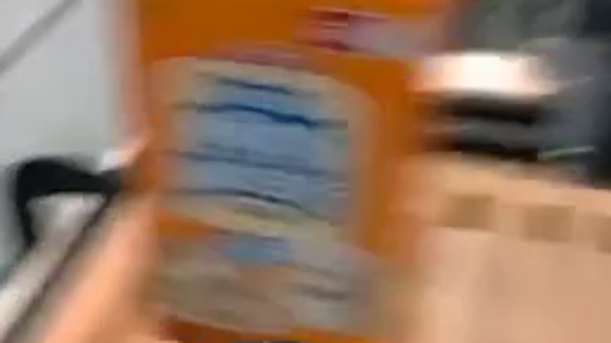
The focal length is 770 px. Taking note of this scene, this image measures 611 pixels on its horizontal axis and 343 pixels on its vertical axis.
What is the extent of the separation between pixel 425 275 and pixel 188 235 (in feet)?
0.300

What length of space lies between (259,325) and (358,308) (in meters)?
0.032

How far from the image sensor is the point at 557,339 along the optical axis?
24.3 cm

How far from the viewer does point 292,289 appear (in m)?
0.212

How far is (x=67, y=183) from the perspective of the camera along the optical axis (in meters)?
0.547

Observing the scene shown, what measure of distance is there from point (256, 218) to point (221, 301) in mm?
34

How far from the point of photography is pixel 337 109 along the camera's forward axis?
18.0 centimetres

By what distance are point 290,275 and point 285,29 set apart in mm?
70

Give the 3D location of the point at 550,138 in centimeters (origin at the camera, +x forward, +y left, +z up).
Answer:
(62.2, -18.4, 2.3)

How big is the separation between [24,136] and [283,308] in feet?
6.650

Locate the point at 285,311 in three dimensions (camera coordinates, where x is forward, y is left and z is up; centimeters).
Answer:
(21.7, 0.6, -4.0)

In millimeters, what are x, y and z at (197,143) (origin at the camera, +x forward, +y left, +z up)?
(195, 28, 7)

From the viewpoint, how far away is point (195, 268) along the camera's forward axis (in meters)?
0.219

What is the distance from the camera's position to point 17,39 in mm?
2588

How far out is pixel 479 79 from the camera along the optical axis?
69.5 centimetres

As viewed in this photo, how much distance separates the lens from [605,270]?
27.0 centimetres

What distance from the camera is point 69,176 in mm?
545
